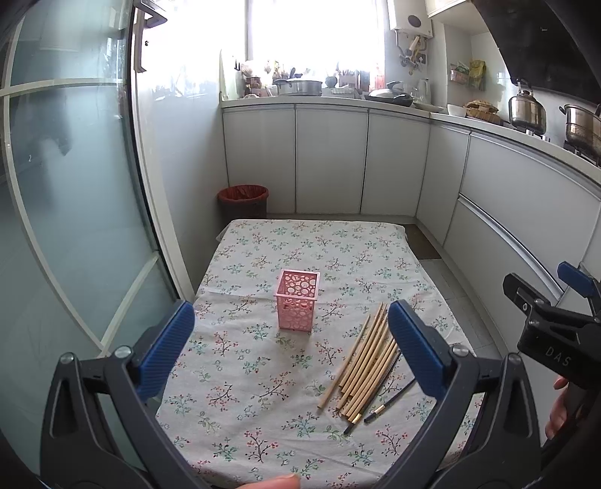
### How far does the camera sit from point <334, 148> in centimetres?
118.2 cm

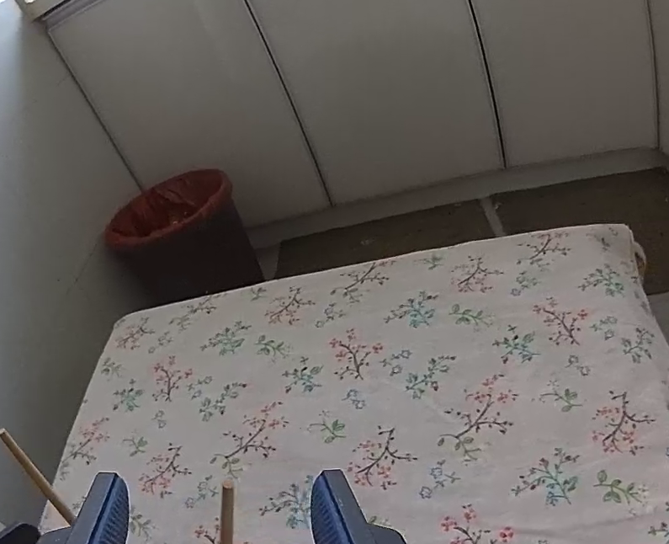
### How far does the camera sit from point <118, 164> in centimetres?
104.3 cm

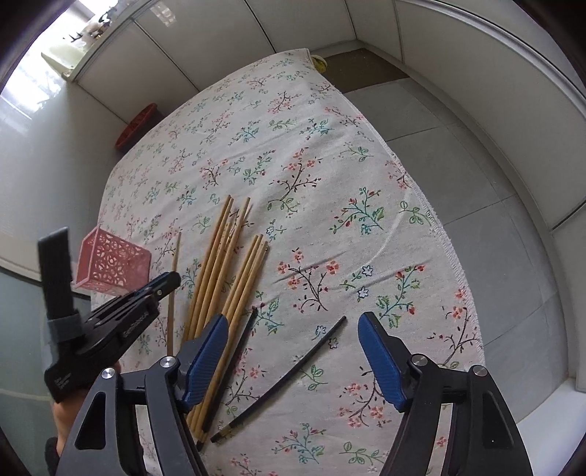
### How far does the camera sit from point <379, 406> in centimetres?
13.9 cm

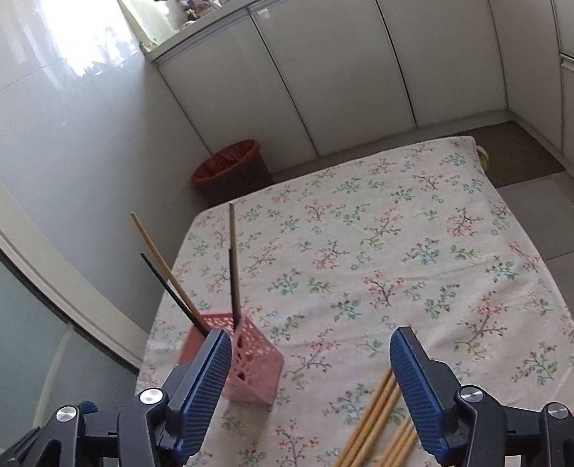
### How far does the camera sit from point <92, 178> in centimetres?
66.3 cm

